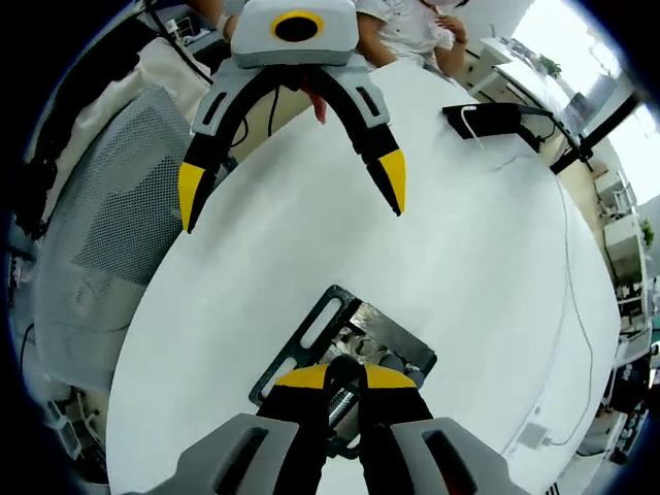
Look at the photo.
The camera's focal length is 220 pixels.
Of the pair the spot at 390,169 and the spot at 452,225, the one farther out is the spot at 452,225.
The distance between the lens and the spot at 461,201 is 24.5 centimetres.
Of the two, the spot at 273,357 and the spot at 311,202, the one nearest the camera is the spot at 273,357.
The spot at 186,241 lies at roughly 20.9 centimetres from the camera.
